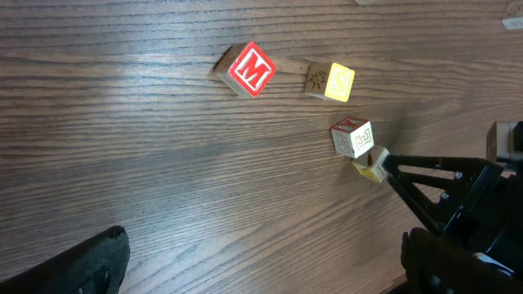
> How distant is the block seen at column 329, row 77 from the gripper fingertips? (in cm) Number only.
17.7
